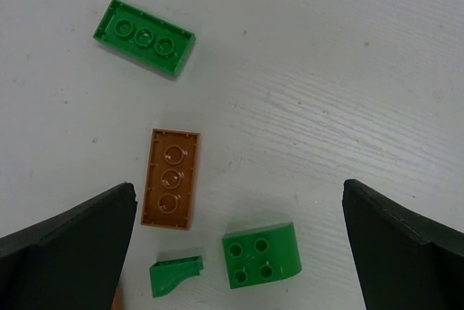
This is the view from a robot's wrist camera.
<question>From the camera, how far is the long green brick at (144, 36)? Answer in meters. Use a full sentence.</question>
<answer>Along the camera's viewing axis, the long green brick at (144, 36) is 0.251m out.</answer>
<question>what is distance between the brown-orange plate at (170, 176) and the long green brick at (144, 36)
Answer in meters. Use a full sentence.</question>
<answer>The distance from the brown-orange plate at (170, 176) to the long green brick at (144, 36) is 0.100m.</answer>
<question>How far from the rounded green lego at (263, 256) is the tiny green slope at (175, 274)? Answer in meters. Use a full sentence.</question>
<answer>The rounded green lego at (263, 256) lies at a distance from the tiny green slope at (175, 274) of about 0.058m.</answer>
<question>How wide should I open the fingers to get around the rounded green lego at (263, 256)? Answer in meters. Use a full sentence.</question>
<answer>To grasp the rounded green lego at (263, 256), the gripper must open about 0.032m.</answer>
